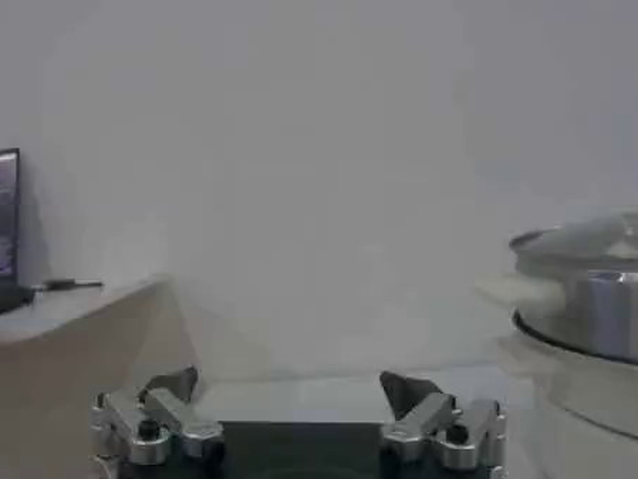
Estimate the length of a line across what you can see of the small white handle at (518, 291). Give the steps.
True span ≈ 7.3 cm
Endpoints: (475, 285), (565, 299)
Span in pixels = √((565 - 475)² + (299 - 285)²) = 91 px
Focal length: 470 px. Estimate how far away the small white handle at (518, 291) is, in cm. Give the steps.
Distance from the camera = focal length · true span / span in pixels = 470 · 7.3 / 91 = 37.7 cm
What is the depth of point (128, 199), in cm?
82.3
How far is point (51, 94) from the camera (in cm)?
83.1
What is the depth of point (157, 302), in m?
0.833
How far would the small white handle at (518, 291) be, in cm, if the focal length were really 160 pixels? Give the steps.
Distance from the camera = focal length · true span / span in pixels = 160 · 7.3 / 91 = 12.8 cm
